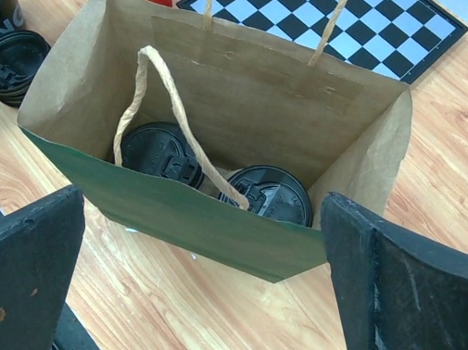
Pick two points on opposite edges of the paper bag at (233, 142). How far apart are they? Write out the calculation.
Actual size ≈ 22.1 cm
Edges: (40, 69), (386, 200)
Size in pixels = √((386 - 40)² + (200 - 69)²) = 370 px
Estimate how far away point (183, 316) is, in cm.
43.7
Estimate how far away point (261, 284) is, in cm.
45.6
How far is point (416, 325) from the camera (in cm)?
7.5
